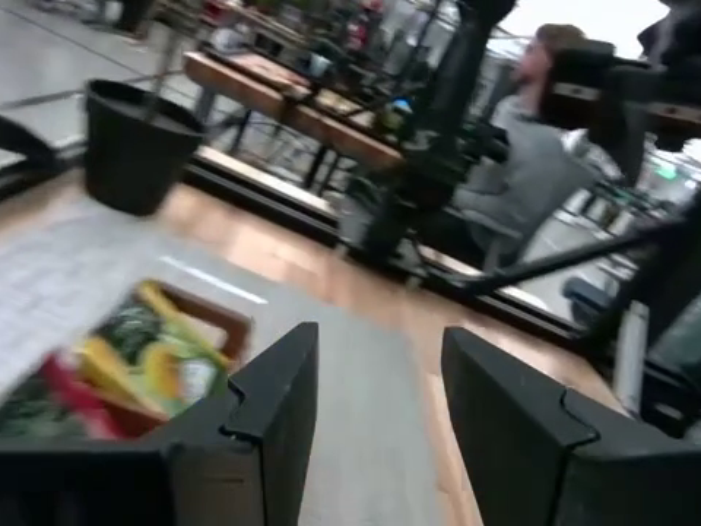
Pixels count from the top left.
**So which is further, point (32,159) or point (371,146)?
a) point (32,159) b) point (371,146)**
b

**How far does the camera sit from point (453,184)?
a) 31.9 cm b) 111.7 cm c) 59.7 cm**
c

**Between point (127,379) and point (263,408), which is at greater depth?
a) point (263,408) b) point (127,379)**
b

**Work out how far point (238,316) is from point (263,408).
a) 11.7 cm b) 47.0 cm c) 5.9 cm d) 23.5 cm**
d

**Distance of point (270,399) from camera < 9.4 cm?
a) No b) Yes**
b

